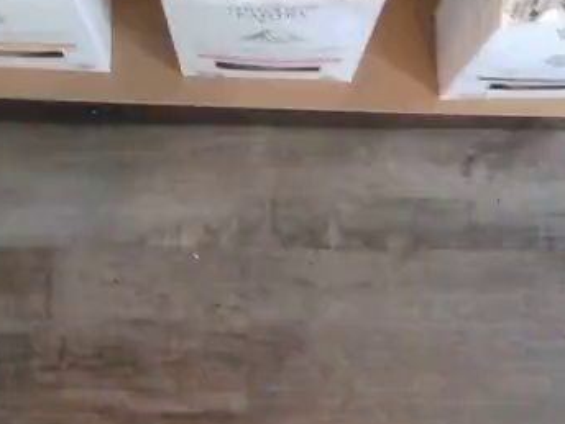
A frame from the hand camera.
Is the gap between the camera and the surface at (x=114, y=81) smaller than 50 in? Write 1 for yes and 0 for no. 1
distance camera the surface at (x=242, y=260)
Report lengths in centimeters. 75.3 cm
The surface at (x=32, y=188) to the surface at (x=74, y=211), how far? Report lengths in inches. 1.4 in
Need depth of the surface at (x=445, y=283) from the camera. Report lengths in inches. 29.8 in
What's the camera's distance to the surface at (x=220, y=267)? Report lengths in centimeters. 75.2 cm
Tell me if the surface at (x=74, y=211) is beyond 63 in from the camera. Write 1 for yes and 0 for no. 0
